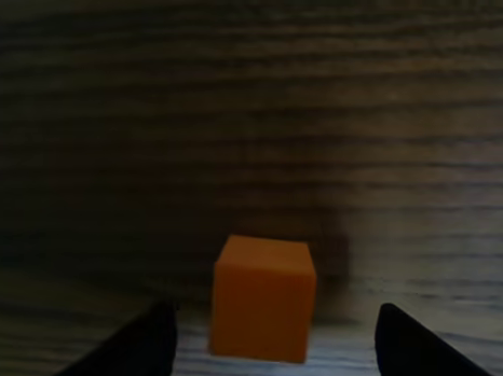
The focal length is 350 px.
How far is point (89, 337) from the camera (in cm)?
11.8
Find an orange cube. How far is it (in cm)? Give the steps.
Location: (263, 292)
Edges: (214, 294), (313, 304)
Apparent span = √((313 - 214)² + (304 - 294)²) = 100 px
True span ≈ 2.5 cm
Distance = focal length × true span / apparent span = 350 × 2.5 / 100 = 8.8 cm
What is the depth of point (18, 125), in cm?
10.8
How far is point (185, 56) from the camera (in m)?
0.105
